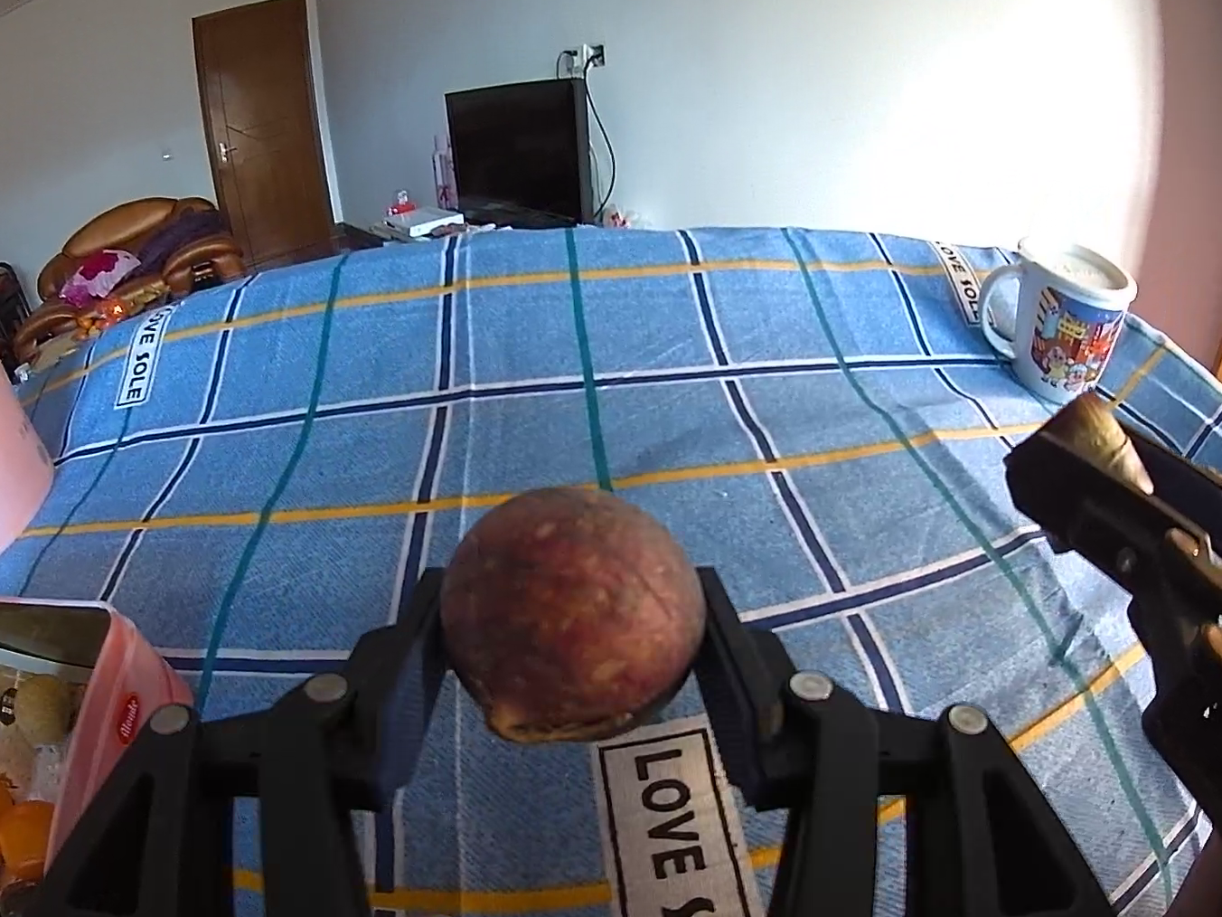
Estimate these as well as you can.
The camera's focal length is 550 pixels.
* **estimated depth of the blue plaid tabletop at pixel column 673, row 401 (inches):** 11
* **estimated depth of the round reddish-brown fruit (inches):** 3
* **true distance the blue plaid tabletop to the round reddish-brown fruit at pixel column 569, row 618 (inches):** 8
